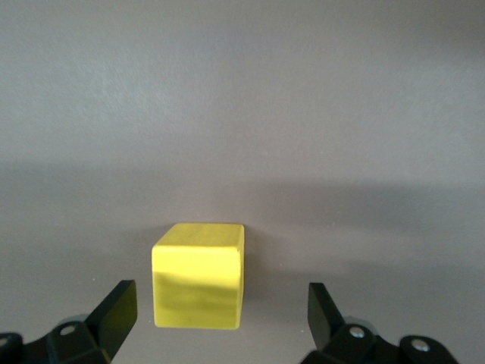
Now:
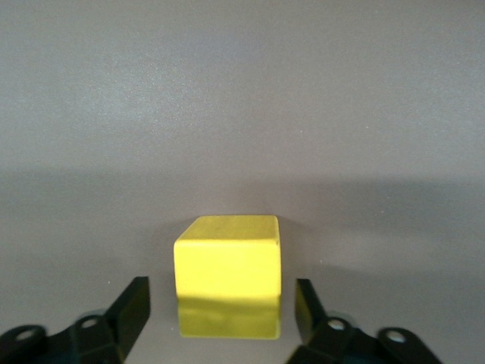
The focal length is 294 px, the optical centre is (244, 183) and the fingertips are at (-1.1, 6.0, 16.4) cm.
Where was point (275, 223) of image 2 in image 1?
[241, 231]
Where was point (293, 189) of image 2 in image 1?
[261, 197]
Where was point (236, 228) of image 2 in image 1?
[206, 236]
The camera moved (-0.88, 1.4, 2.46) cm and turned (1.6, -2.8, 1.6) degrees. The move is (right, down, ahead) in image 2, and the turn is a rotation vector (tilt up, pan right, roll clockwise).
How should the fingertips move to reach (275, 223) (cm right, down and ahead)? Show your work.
Same point in image 1: (241, 231)
Lens distortion: small
With the camera's turn undone = (241, 231) rotated by (-1.6, 2.8, -1.6) degrees = (257, 239)
Shift in x = 257 - 275 = -18 px
Pixels from centre = 257 - 244 = 13 px
Depth = (focal length · move right - pixels from centre · move ahead) / shift = (294 · (-0.88) - 13 · 2.46) / (-18) = (-258.72 - 31.98) / (-18) = -290.7 / (-18) = 16.1 cm
Right of the camera = (x - centre x) · depth / focal length = (275 - 244) · 16.1 / 294 = 1.7 cm
Down from the camera = (y - centre y) · depth / focal length = (223 - 183) · 16.1 / 294 = 2.2 cm
Offset = (right, down, depth) - fingertips = (1.7, 2.2, 16.1) - (-1.1, 6.0, 16.4) = (2.8, -3.8, -0.3) cm
Between the fingers? no
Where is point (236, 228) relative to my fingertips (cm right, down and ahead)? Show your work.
Same point in image 1: (206, 236)
Lens distortion: small
With the camera's turn undone = (206, 236) rotated by (-1.6, 2.8, -1.6) degrees = (222, 245)
Shift in y = 245 - 228 = 17 px
Pixels from centre = 245 - 183 = 62 px
Depth = (focal length · move down - pixels from centre · move ahead) / shift = (294 · 1.4 - 62 · 2.46) / 17 = (411.6 - 152.52) / 17 = 259.08 / 17 = 15.2 cm
Right of the camera = (x - centre x) · depth / focal length = (236 - 244) · 15.2 / 294 = -0.4 cm
Down from the camera = (y - centre y) · depth / focal length = (228 - 183) · 15.2 / 294 = 2.3 cm
Offset = (right, down, depth) - fingertips = (-0.4, 2.3, 15.2) - (-1.1, 6.0, 16.4) = (0.7, -3.7, -1.2) cm
Between the fingers? no
